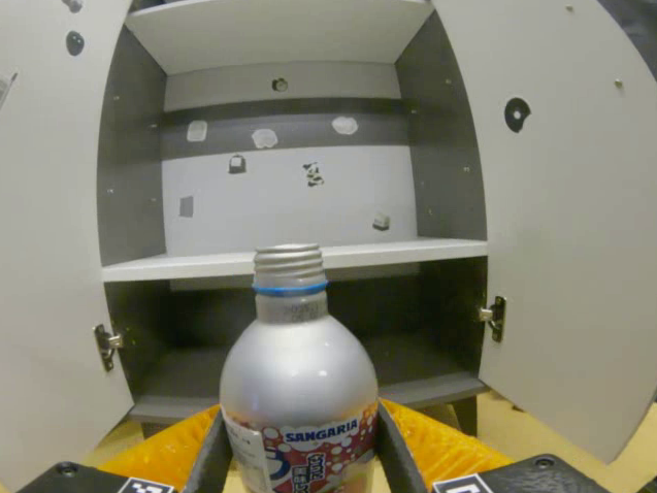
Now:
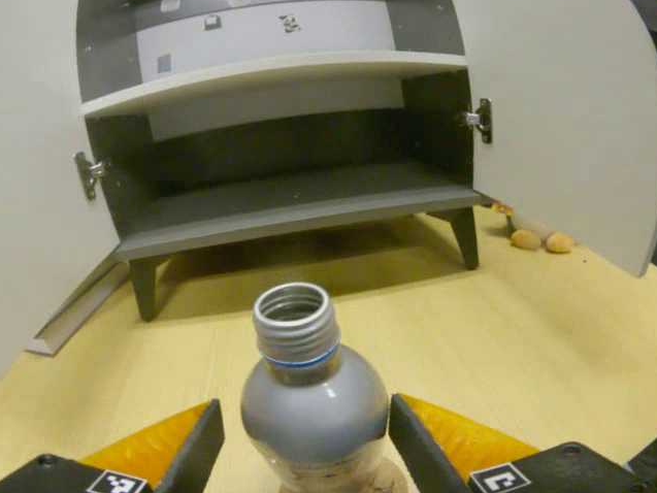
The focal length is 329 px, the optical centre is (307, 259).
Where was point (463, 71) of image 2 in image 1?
[483, 259]
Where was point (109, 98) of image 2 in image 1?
[130, 265]
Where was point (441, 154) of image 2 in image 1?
[452, 333]
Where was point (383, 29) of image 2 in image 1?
[405, 185]
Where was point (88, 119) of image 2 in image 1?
[107, 285]
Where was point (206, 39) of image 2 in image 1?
[230, 185]
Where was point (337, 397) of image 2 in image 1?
moved
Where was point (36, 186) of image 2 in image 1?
[57, 366]
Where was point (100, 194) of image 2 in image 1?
[118, 364]
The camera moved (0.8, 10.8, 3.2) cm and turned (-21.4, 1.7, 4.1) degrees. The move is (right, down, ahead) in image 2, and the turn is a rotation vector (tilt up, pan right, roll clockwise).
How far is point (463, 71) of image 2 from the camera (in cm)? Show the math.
Same point in image 1: (483, 259)
Lens distortion: too large to triangulate
Depth by eye ~ 30.1 cm
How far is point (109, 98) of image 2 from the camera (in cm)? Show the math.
Same point in image 1: (130, 265)
Lens distortion: too large to triangulate
Depth by eye ~ 26.1 cm
